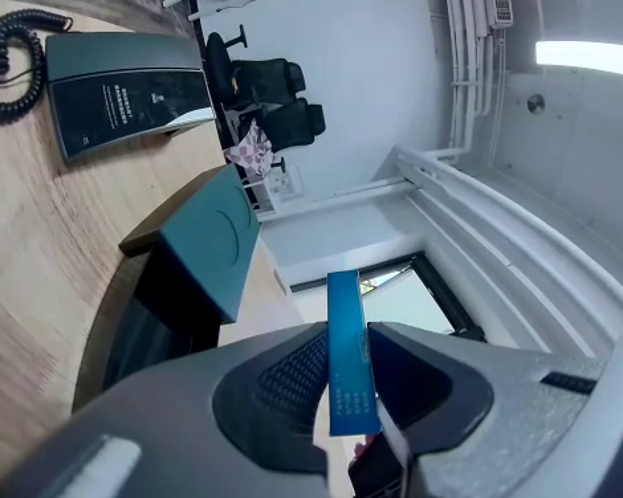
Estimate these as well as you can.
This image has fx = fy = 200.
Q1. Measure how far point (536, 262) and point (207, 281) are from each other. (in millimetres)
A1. 1438 millimetres.

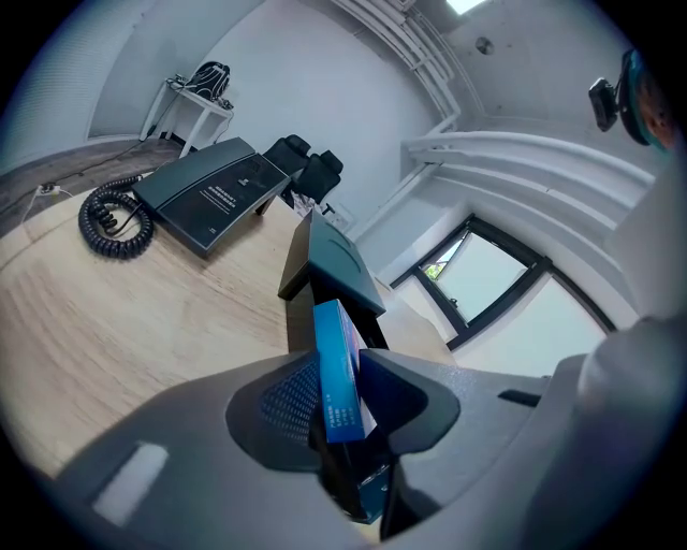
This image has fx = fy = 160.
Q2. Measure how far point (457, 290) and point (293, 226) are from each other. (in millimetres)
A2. 1781 millimetres.

